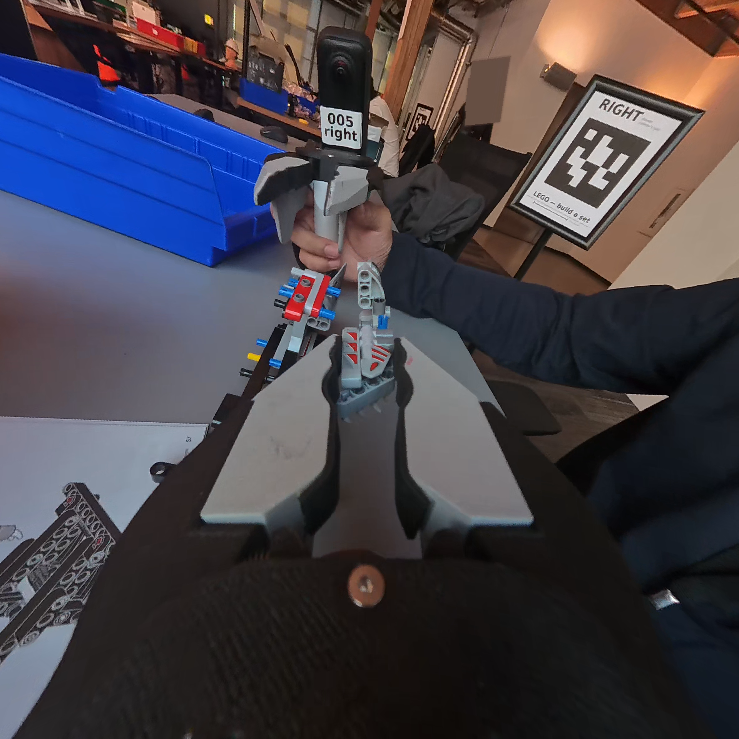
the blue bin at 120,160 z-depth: 0.273 m
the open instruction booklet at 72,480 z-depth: 0.147 m
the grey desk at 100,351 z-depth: 0.207 m
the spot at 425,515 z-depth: 0.070 m
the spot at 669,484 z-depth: 0.255 m
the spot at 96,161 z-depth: 0.278 m
